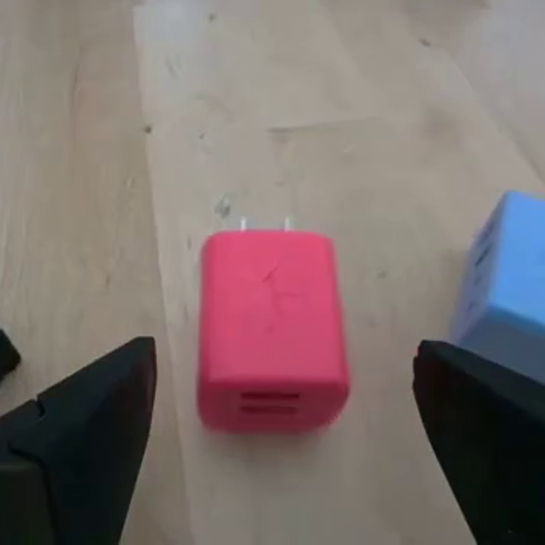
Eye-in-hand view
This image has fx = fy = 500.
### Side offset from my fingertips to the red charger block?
Left by 0.3 cm

